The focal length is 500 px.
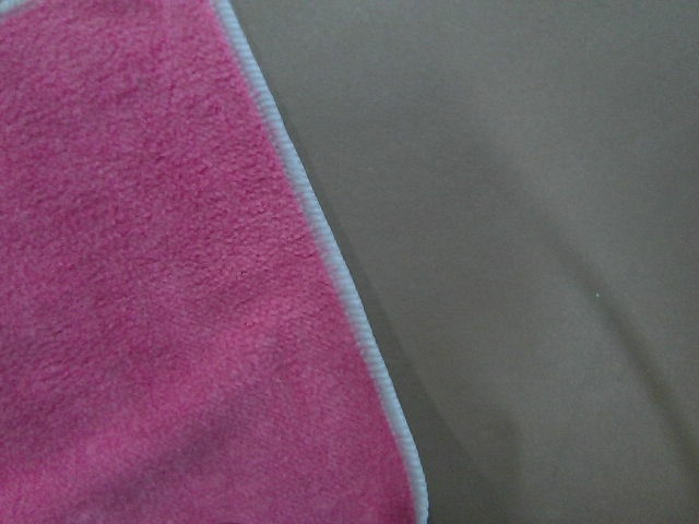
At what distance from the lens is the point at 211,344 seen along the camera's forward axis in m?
0.166

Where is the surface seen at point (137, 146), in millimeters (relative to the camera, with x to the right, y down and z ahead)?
(-70, -37, 166)

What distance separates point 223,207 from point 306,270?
0.111 ft

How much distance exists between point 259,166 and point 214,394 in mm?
76

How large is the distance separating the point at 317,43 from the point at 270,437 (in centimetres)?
13.1

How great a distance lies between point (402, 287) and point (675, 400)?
95mm

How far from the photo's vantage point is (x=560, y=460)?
164 millimetres

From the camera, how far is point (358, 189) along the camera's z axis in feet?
0.546

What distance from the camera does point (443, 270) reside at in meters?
0.165

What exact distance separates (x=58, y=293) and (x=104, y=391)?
0.120 feet

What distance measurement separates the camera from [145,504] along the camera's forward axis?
16.9 centimetres

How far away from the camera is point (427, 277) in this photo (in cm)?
16.6

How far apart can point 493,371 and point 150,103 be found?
0.468 feet

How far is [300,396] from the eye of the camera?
0.165 meters

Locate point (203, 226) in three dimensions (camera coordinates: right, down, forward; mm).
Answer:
(-48, -11, 166)

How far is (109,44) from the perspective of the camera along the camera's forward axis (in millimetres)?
166

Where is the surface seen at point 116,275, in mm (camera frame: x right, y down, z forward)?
(-78, 5, 168)

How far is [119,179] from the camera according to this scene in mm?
167
